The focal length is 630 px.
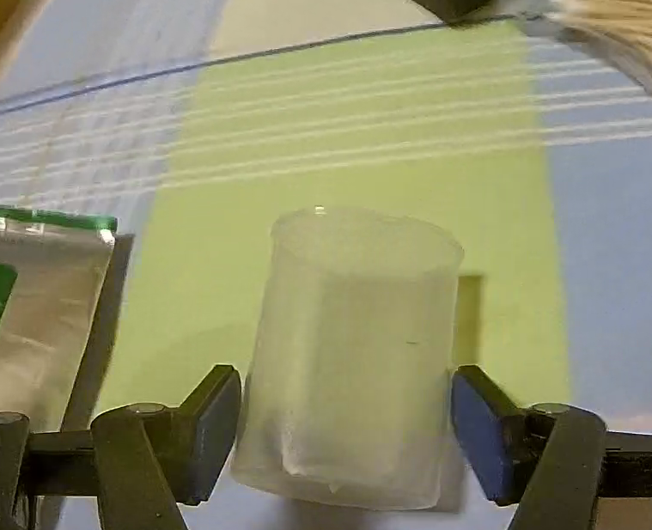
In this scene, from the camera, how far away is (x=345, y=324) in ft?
0.443

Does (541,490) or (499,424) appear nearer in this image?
(541,490)

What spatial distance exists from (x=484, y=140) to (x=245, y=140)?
95mm

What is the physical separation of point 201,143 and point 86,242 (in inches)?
2.75

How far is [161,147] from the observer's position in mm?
267

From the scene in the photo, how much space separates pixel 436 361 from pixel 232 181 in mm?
135

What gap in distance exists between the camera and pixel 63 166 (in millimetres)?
280

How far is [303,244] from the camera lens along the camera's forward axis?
14.8 cm

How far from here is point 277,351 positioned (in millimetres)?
136

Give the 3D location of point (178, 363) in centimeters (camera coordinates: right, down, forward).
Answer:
(-4.8, 3.3, 20.5)

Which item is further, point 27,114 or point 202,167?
point 27,114

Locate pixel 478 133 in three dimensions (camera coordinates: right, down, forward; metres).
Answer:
(0.055, -0.047, 0.223)

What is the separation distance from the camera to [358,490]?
12.5 cm

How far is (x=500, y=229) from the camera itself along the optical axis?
199mm

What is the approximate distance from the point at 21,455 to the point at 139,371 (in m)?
0.132

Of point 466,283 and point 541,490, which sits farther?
point 466,283

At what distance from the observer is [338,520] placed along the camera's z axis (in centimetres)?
16.4
